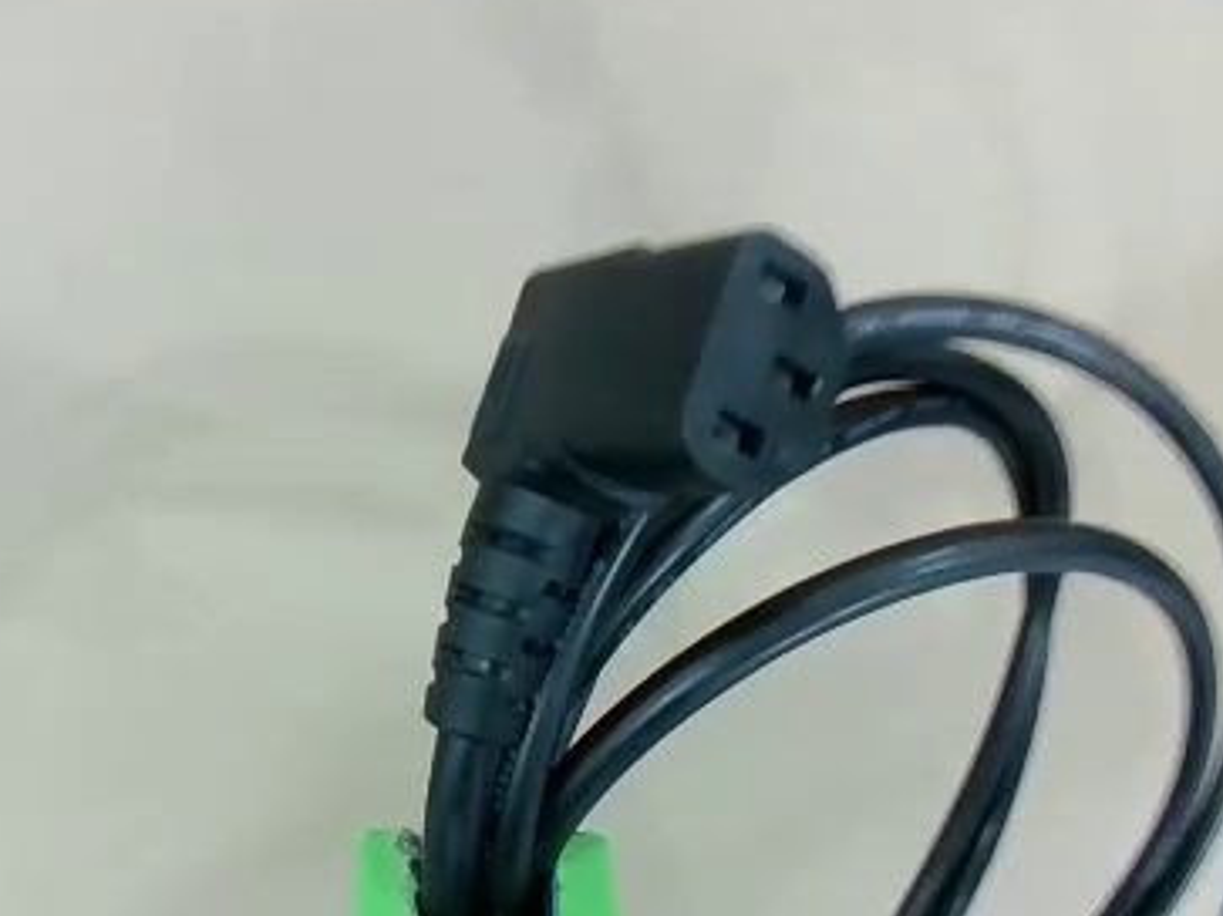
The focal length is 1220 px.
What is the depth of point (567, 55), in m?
0.238
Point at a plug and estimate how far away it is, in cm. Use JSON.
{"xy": [675, 372], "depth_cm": 10.7}
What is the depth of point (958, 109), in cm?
25.0
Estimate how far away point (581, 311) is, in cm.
11.8
